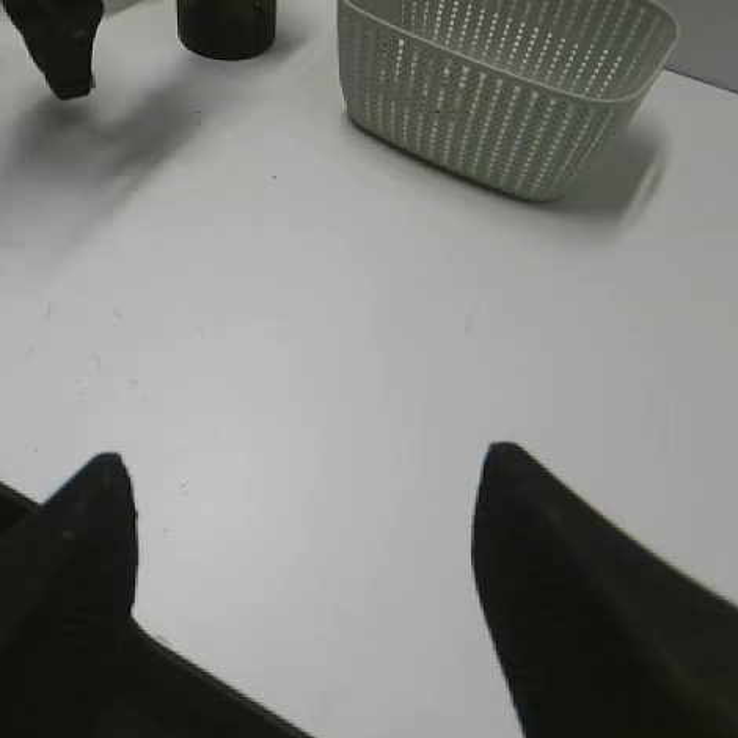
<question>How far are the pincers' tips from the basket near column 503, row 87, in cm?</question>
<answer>39cm</answer>
